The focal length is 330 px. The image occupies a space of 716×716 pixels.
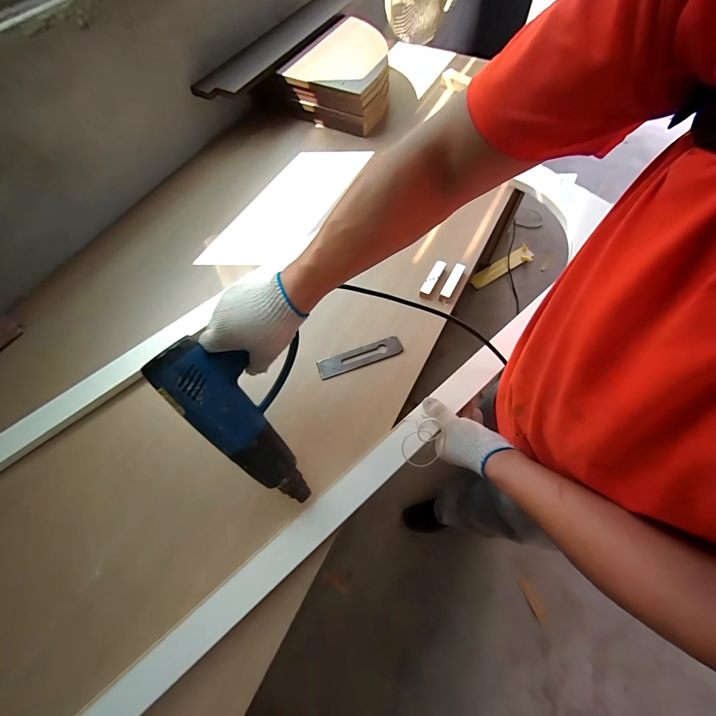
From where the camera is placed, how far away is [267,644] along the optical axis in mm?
424

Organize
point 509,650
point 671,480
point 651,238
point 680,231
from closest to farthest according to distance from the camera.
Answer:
point 680,231 → point 651,238 → point 671,480 → point 509,650

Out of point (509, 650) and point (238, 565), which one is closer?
point (238, 565)

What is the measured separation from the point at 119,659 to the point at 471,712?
41.12 inches

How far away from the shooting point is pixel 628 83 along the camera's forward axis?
21.5 centimetres

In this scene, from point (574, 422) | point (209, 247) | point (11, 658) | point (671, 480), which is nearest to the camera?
point (671, 480)

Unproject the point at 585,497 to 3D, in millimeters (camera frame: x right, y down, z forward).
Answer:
(248, 152, 364)

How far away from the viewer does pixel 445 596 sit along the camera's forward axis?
42.70 inches

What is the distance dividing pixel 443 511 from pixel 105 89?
4.675 ft

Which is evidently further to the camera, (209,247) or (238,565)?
(209,247)

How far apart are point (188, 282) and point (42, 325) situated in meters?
0.29

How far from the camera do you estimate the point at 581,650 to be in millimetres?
1026

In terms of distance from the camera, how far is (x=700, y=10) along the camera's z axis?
171mm

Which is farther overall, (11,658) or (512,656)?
(512,656)

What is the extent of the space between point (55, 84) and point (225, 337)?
0.69 metres

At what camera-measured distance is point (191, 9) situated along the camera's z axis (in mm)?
752

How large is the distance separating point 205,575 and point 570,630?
1176 mm

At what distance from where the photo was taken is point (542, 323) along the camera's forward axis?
0.39 metres

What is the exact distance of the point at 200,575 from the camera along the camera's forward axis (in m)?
0.46

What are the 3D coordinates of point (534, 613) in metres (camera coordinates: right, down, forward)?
(0.557, 0.804, 1.053)

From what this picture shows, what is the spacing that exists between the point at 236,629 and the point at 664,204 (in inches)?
23.89

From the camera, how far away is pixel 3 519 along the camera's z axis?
1.666 ft

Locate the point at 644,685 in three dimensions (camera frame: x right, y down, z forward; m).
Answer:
(0.844, 0.967, 0.986)
